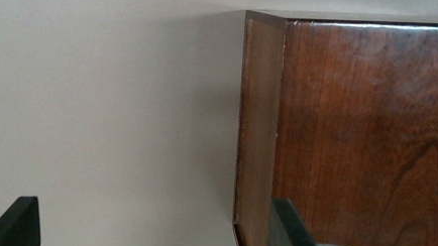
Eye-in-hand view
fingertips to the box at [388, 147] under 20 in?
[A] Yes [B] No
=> A
